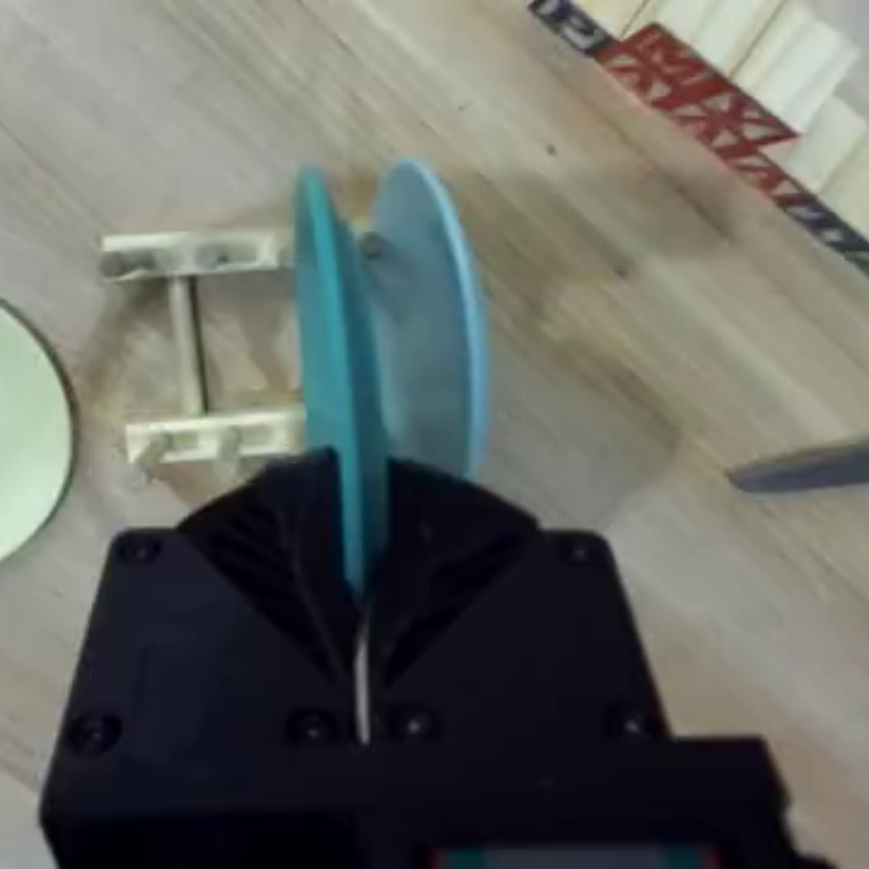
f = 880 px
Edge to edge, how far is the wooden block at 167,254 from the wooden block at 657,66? 12.5 centimeters
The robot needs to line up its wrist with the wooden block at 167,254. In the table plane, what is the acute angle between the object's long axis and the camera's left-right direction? 3°
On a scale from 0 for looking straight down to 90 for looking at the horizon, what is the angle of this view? 15°
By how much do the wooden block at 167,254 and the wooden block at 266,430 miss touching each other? 5.0 centimeters
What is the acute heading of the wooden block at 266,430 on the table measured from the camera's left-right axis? 2°
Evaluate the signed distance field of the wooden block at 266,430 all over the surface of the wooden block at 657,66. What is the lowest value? 16.2 centimeters
